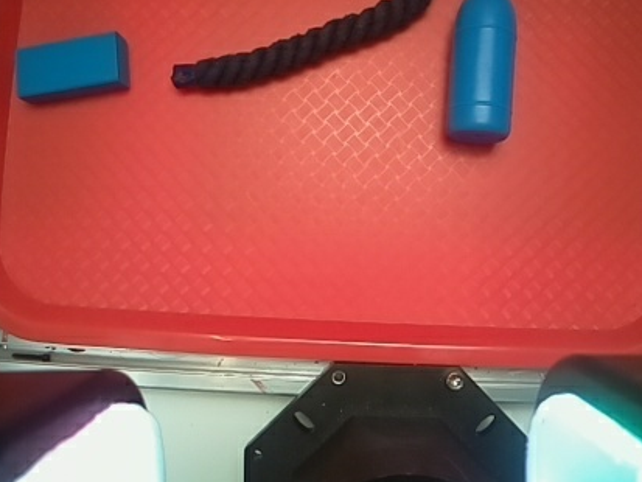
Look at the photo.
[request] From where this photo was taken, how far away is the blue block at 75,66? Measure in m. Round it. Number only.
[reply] 0.28
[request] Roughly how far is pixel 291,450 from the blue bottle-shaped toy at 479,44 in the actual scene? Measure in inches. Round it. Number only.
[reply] 9
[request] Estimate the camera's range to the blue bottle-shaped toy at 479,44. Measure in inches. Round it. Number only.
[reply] 10
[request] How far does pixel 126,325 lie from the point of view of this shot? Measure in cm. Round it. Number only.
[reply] 28
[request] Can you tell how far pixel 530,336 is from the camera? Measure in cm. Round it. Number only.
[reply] 27
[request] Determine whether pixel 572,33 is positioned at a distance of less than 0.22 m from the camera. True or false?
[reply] False.
